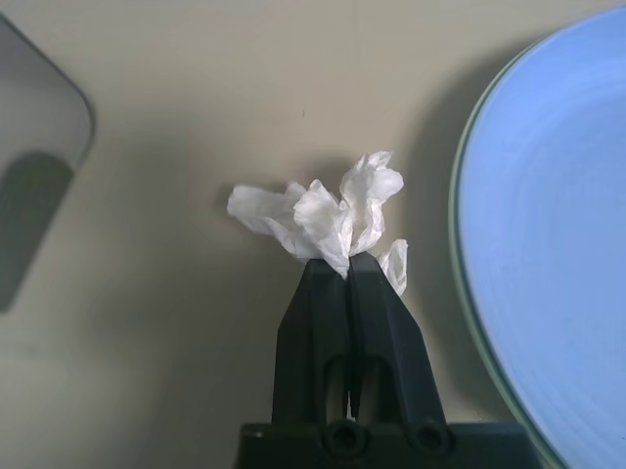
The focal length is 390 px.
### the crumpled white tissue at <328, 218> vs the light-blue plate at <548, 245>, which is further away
the light-blue plate

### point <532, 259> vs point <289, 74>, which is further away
point <289, 74>

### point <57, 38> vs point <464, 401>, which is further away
point <57, 38>

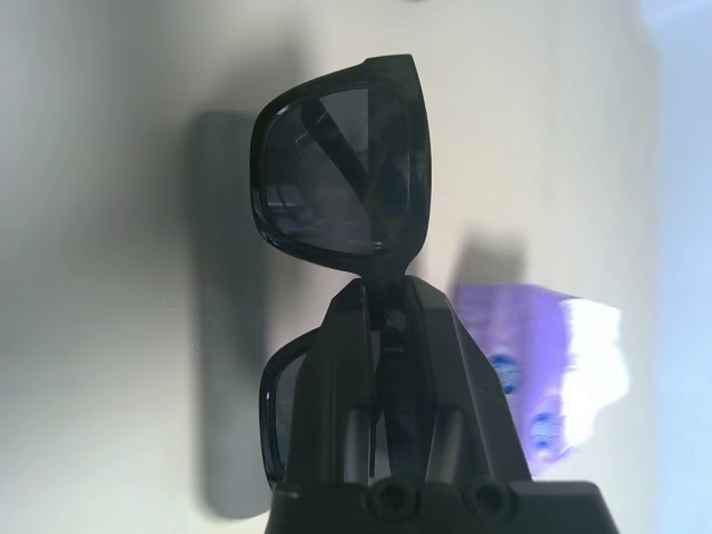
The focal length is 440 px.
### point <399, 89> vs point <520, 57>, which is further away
point <520, 57>

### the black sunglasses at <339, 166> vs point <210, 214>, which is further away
point <210, 214>

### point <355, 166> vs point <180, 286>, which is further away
point <180, 286>

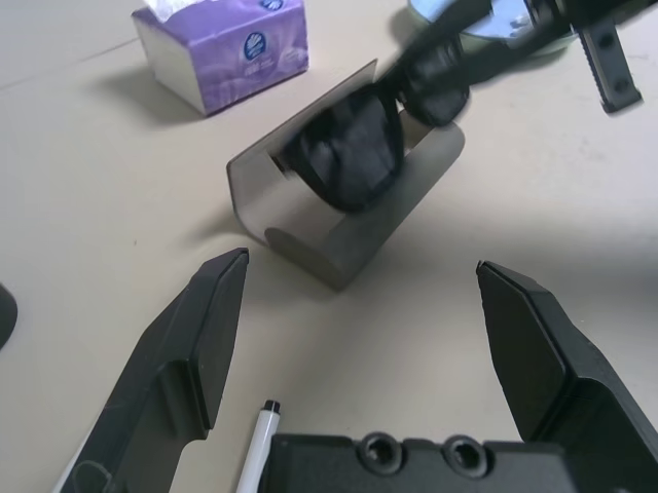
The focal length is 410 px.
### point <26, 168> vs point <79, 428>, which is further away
point <26, 168>

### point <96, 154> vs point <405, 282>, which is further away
point <96, 154>

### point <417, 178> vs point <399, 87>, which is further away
point <417, 178>

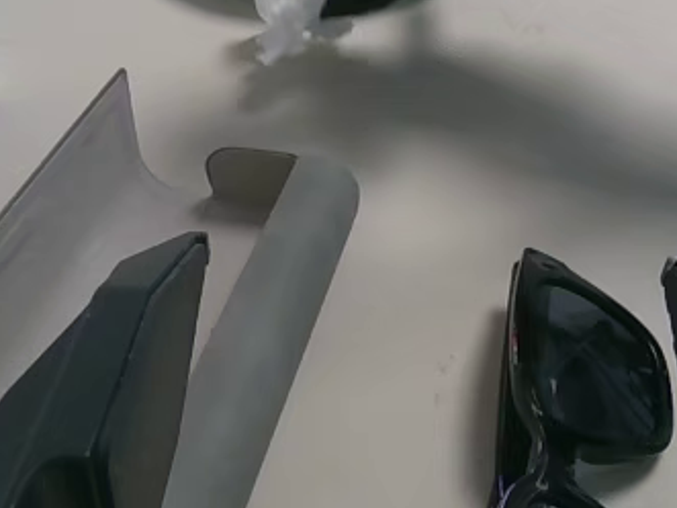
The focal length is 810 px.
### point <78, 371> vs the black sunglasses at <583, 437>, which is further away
the black sunglasses at <583, 437>

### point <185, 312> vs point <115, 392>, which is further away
point <185, 312>

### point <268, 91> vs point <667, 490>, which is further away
point <268, 91>

